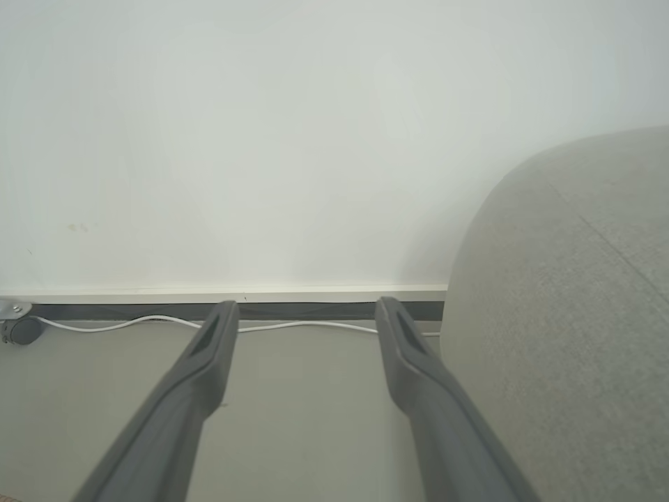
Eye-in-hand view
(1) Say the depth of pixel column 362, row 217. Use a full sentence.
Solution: The distance between the lens and pixel column 362, row 217 is 19.9 inches.
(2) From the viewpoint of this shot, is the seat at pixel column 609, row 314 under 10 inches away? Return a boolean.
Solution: True
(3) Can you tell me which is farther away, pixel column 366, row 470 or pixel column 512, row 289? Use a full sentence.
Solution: For pixel column 366, row 470 versus pixel column 512, row 289, the deeper object is pixel column 366, row 470.
